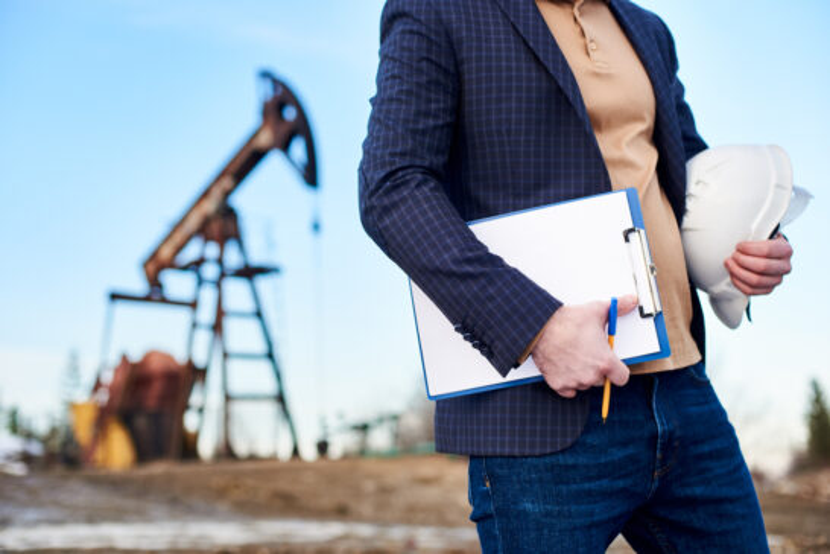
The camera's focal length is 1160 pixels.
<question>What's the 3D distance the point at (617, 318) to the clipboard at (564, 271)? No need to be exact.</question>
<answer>about 9 centimeters</answer>
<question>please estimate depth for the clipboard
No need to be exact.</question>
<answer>about 146 centimeters</answer>
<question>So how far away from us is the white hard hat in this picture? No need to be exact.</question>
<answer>about 165 centimeters</answer>
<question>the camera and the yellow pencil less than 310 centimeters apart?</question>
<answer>yes</answer>
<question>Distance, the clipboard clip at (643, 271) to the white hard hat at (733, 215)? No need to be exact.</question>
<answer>about 29 centimeters</answer>
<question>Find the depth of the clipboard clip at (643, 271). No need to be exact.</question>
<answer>about 143 centimeters</answer>
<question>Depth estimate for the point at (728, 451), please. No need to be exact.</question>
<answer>about 162 centimeters</answer>
